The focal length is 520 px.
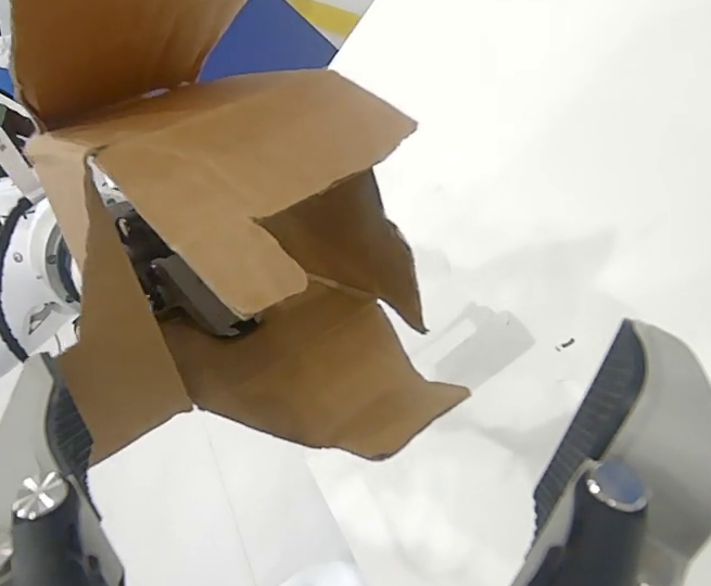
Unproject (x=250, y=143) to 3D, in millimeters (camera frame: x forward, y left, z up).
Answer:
(141, 27, 40)

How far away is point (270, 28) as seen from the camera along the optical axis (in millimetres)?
1476

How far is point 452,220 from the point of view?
1.435 feet

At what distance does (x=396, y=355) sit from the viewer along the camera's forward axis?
18.4 centimetres

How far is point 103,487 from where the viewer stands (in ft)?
6.697

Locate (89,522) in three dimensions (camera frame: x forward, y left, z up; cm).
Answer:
(7.9, 4.3, -3.8)

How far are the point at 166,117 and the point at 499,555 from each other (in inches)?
11.70

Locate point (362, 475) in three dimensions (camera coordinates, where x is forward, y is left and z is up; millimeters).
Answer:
(392, -10, -139)

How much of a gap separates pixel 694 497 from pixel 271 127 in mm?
125

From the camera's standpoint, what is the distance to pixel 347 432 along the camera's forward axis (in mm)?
163

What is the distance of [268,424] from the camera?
0.546 ft

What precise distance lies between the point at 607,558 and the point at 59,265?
0.970 feet

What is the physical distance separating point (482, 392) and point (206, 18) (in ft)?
0.925

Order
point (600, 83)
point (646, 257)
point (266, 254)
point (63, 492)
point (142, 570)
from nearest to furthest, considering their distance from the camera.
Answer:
point (63, 492) < point (266, 254) < point (646, 257) < point (600, 83) < point (142, 570)

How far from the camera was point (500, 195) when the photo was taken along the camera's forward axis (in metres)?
0.417

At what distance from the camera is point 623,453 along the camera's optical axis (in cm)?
8.4

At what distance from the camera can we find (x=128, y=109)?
0.554 ft

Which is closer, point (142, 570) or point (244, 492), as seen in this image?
point (244, 492)

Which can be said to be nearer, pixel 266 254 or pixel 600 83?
pixel 266 254

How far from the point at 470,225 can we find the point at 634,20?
183mm

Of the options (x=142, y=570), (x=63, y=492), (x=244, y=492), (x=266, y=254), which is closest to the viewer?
(x=63, y=492)

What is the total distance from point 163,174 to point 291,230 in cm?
8.7
